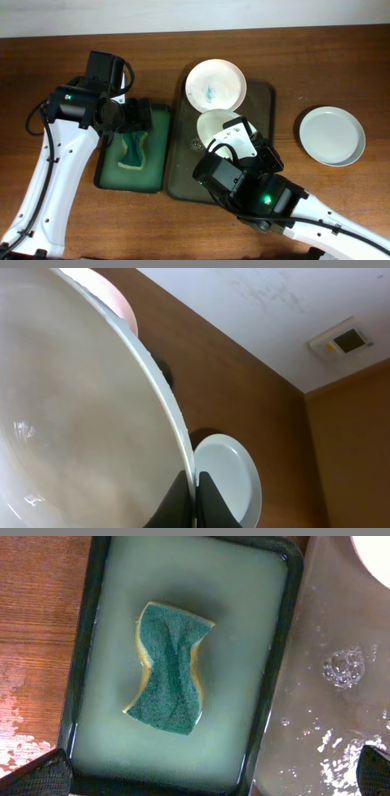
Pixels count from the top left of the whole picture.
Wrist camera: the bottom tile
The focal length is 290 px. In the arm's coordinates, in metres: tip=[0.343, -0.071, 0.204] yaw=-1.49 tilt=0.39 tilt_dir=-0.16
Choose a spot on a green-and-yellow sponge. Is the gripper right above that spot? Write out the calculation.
Green-and-yellow sponge: pixel (165, 669)
Going straight down, the gripper lands at: (196, 679)
Offset right in the image ~ -0.029 m
Offset up in the image ~ 0.010 m
Image right, in the arm's axes = (cos(yaw), sin(yaw)) = (cos(-1.49), sin(-1.49)) = (0.081, -0.997)
Image up, in the arm's axes = (-sin(yaw), cos(yaw)) = (0.997, 0.081)
Move = offset right * image right + offset up * image up = -0.029 * (0.081, -0.997) + 0.010 * (0.997, 0.081) = (0.008, 0.030) m
Target = tip + move = (0.343, -0.071) + (0.008, 0.030) = (0.351, -0.041) m
Distance to move = sqrt(0.008**2 + 0.030**2) = 0.031 m
Lined up (within 0.02 m)? 0.031 >= 0.02, so no
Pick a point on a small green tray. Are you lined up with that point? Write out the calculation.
Small green tray: pixel (90, 660)
Going straight down, the gripper lands at: (196, 679)
Offset right in the image ~ -0.104 m
Offset up in the image ~ 0.017 m
Image right, in the arm's axes = (cos(yaw), sin(yaw)) = (cos(-1.49), sin(-1.49)) = (0.081, -0.997)
Image up, in the arm's axes = (-sin(yaw), cos(yaw)) = (0.997, 0.081)
Move = offset right * image right + offset up * image up = -0.104 * (0.081, -0.997) + 0.017 * (0.997, 0.081) = (0.009, 0.105) m
Target = tip + move = (0.343, -0.071) + (0.009, 0.105) = (0.352, 0.034) m
Distance to move = sqrt(0.009**2 + 0.105**2) = 0.105 m
Lined up (within 0.02 m)? 0.105 >= 0.02, so no
